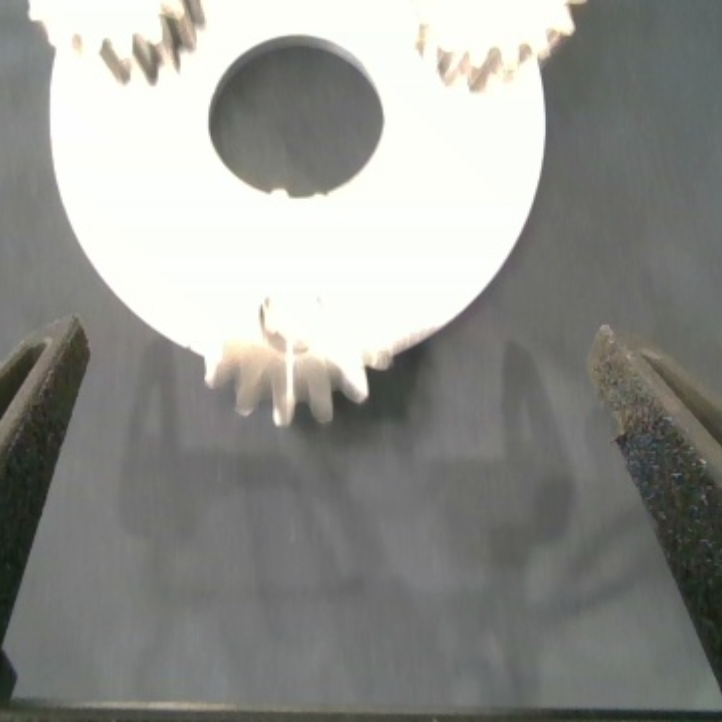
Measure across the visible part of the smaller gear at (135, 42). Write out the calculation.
Real span ≈ 3.8 cm
Edges: (51, 42), (195, 42)
Span in the image = 195 - 51 = 144 px
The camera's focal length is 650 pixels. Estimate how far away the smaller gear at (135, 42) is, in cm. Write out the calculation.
Distance from the camera = focal length * real span / span in the image = 650 * 3.8 / 144 = 17.2 cm
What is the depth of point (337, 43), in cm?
18.0
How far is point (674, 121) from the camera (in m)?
0.188
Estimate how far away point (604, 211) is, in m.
0.189
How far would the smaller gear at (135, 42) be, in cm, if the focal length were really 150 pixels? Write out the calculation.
Distance from the camera = focal length * real span / span in the image = 150 * 3.8 / 144 = 4.0 cm
